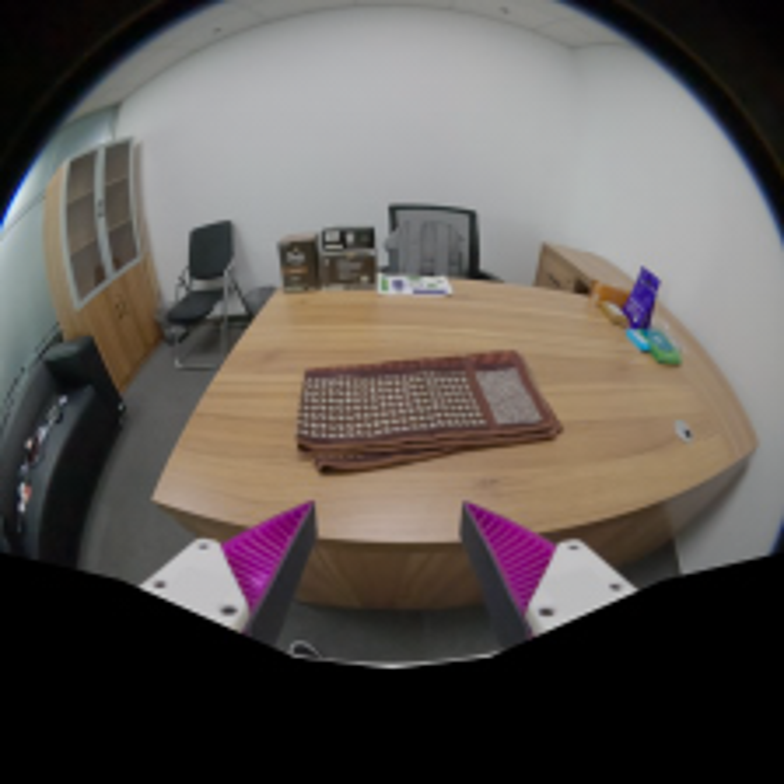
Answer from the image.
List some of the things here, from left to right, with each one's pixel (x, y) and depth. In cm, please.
- black office chair: [211, 246]; 159.5 cm
- brown cardboard box: [299, 257]; 69.0 cm
- brown cardboard box: [341, 271]; 72.3 cm
- brown folded mat: [397, 411]; 42.1 cm
- black office chair: [425, 239]; 114.4 cm
- wooden side cabinet: [561, 267]; 124.1 cm
- orange box: [603, 292]; 76.5 cm

